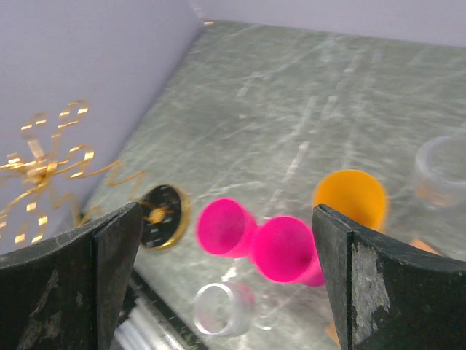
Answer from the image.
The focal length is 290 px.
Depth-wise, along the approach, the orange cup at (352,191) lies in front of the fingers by 145 mm.
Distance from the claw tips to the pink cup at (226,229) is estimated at 322 mm.
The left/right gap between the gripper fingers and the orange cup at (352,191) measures 157 mm to the right.
